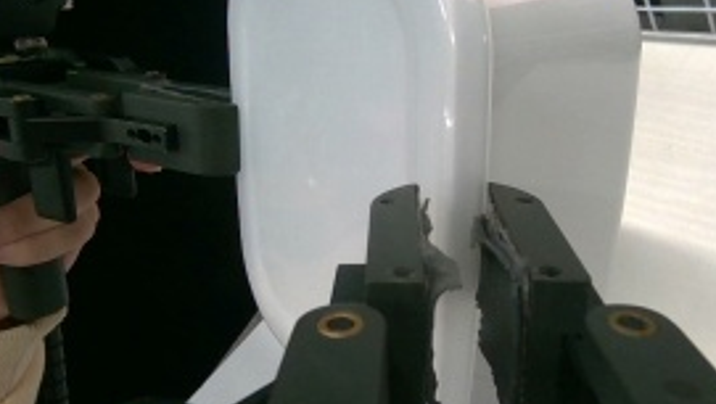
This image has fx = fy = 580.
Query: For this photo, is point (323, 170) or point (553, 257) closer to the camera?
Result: Point (553, 257)
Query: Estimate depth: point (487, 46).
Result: 9.9 centimetres
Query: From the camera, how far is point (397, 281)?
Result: 7.3 centimetres
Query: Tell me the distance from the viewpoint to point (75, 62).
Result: 24.9 centimetres
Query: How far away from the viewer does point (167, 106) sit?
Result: 18.9 centimetres
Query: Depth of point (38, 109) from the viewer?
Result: 19.1 centimetres
